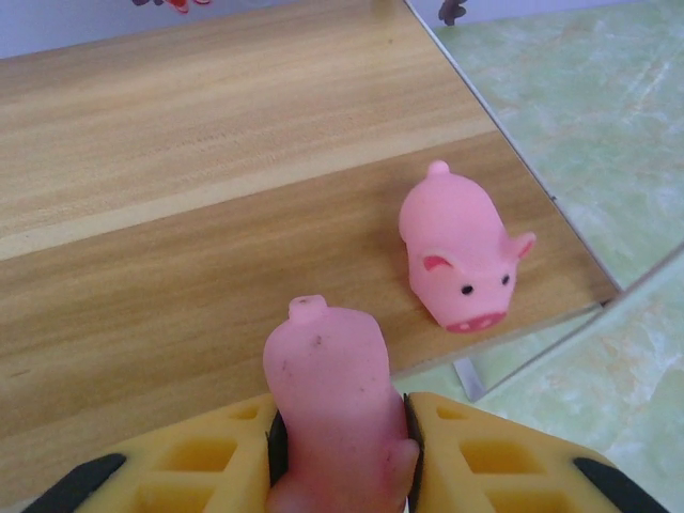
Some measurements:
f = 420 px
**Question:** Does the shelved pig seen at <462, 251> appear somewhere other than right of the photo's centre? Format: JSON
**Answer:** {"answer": "no"}

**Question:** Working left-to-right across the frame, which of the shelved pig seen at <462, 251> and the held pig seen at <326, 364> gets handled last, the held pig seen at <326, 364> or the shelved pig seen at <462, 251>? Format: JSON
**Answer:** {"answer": "the shelved pig"}

